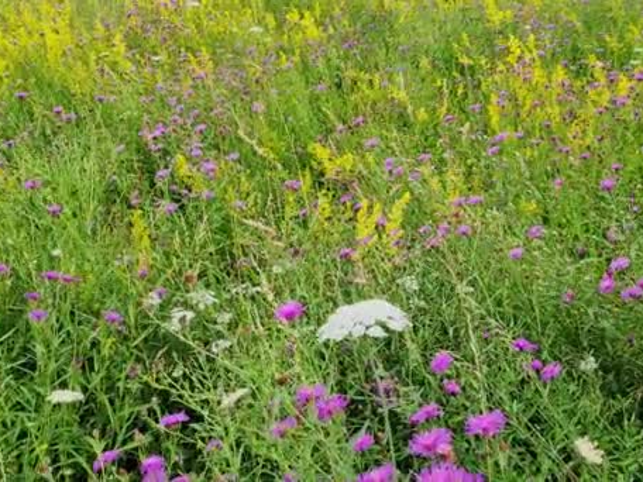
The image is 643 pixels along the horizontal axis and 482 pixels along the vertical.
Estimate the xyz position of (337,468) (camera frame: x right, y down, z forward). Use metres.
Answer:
(0.02, 0.35, 1.26)

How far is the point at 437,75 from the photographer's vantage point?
4287 mm

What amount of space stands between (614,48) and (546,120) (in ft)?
3.93

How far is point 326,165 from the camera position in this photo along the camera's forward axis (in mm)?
2831

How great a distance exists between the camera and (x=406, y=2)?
5.46 meters

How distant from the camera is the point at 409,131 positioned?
3634mm

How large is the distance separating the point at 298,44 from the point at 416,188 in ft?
8.32

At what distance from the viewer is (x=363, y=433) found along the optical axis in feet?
4.86

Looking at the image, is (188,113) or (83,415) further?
(188,113)

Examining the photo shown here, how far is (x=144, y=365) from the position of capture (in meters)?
2.34

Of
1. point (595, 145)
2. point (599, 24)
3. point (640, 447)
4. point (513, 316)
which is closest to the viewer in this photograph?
point (640, 447)

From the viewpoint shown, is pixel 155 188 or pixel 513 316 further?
pixel 155 188

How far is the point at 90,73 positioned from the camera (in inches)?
179

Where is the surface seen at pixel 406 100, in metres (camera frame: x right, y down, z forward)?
(0.36, -0.59, 3.49)

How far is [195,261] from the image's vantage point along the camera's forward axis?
111 inches

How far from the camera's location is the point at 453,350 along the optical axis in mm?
2116

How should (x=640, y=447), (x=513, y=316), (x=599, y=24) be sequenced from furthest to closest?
(x=599, y=24) > (x=513, y=316) > (x=640, y=447)

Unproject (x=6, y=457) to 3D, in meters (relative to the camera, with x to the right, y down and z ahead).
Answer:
(-0.72, 0.50, 1.95)

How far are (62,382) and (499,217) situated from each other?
4.13ft

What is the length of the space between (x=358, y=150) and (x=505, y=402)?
6.40 ft

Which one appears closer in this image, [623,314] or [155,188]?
[623,314]

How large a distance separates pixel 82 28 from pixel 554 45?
9.70 feet

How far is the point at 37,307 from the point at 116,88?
226cm
